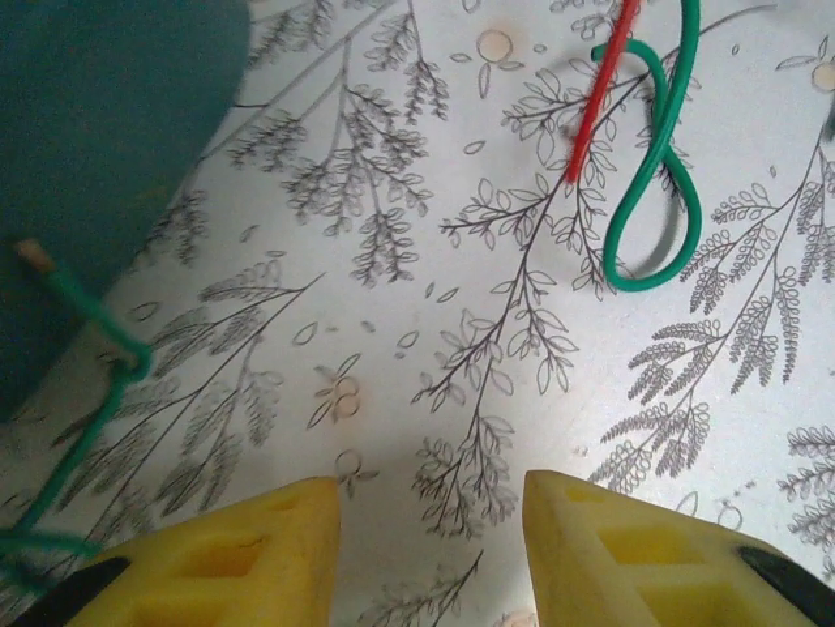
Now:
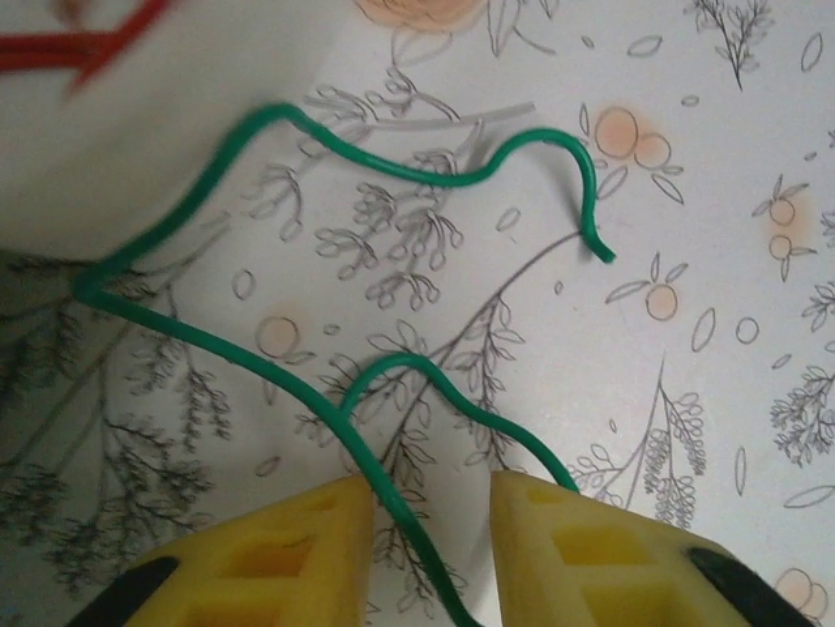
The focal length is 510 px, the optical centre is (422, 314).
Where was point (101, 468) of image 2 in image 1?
[336, 122]
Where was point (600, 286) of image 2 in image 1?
[773, 55]
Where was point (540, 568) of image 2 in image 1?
on the gripper
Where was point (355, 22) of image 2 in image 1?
out of view
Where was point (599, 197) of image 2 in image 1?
out of view
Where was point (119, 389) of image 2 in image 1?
[359, 64]
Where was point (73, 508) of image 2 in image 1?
[309, 150]
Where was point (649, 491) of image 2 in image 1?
[801, 232]
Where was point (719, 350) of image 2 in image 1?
out of view
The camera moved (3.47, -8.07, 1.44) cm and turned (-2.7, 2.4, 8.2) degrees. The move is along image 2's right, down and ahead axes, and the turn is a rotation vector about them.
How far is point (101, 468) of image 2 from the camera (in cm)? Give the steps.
Match in image 1: (336, 122)
Lens distortion: small
With the camera's turn undone = (336, 122) rotated by (2.7, -2.4, -8.2) degrees = (283, 109)
Shift in y = 109 - 468 = -359 px
Pixels from centre = 109 - 314 = -205 px
Depth = (focal length · move down - pixels from centre · move ahead) / shift = (510 · (-8.07) - (-205) · 1.44) / (-359) = (-4115.7 - (-295.2)) / (-359) = -3820.5 / (-359) = 10.6 cm
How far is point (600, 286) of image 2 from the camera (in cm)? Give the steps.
Match in image 1: (773, 55)
Lens distortion: small
With the camera's turn undone = (773, 55) rotated by (2.7, -2.4, -8.2) degrees = (710, -15)
Shift in y = -15 - 286 = -301 px
Pixels from centre = -15 - 314 = -329 px
Depth = (focal length · move down - pixels from centre · move ahead) / shift = (510 · (-8.07) - (-329) · 1.44) / (-301) = (-4115.7 - (-473.76)) / (-301) = -3641.94 / (-301) = 12.1 cm
